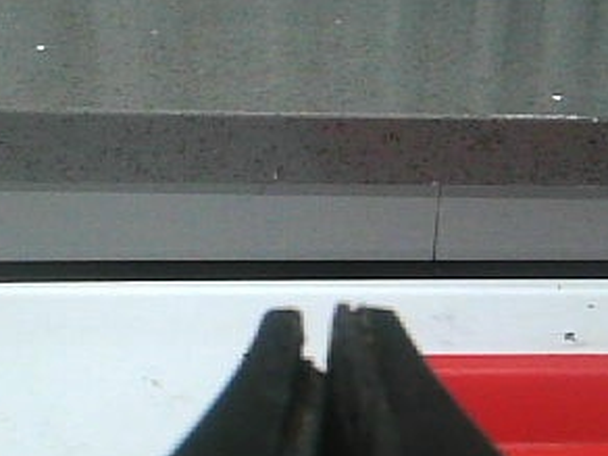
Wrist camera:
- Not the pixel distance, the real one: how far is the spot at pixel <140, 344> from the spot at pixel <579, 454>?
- 0.208 m
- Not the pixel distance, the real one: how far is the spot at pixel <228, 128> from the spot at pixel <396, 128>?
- 0.086 m
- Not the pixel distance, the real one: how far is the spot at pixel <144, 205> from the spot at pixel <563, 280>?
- 0.233 m
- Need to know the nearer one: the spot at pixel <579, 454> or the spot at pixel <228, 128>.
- The spot at pixel <579, 454>
